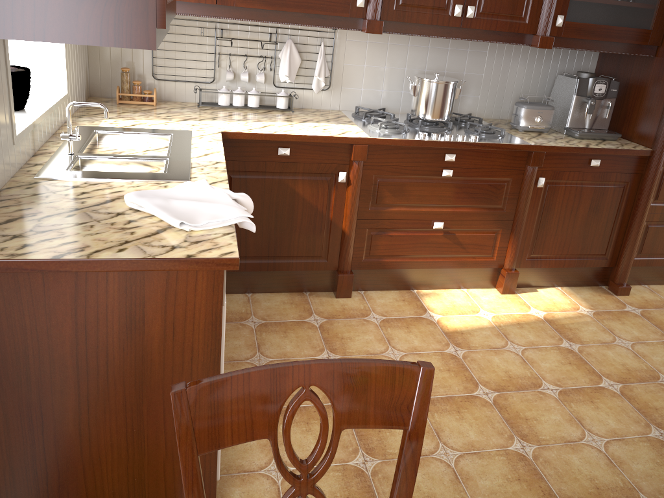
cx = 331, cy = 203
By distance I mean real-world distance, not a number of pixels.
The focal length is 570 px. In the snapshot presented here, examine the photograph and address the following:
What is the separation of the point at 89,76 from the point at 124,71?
0.22 meters

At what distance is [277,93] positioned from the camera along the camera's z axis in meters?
2.94

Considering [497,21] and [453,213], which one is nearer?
[497,21]

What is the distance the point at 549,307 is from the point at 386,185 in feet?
3.56

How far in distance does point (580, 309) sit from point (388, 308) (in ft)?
3.35

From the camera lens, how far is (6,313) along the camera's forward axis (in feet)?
4.06

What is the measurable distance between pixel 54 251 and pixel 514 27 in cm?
226

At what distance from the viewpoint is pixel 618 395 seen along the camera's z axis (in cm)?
230

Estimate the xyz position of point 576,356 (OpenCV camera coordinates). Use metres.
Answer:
(1.08, 0.68, 2.53)

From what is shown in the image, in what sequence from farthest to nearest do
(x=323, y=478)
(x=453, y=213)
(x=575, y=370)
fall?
(x=453, y=213) → (x=575, y=370) → (x=323, y=478)

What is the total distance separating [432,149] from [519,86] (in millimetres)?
961

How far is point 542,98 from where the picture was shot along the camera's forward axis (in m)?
3.36

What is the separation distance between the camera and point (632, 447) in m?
2.02

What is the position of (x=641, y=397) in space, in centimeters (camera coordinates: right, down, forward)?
(124, 78, 230)

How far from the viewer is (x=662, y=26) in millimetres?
2852

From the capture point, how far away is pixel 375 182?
8.85 ft

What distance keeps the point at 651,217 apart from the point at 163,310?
2787 mm

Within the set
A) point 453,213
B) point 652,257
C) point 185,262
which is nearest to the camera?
point 185,262

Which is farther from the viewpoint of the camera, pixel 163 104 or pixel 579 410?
pixel 163 104

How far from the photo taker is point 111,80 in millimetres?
2831

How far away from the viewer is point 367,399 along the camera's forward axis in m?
0.76

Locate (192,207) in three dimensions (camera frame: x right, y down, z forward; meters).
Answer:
(-0.36, 0.01, 1.49)

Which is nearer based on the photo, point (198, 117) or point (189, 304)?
point (189, 304)
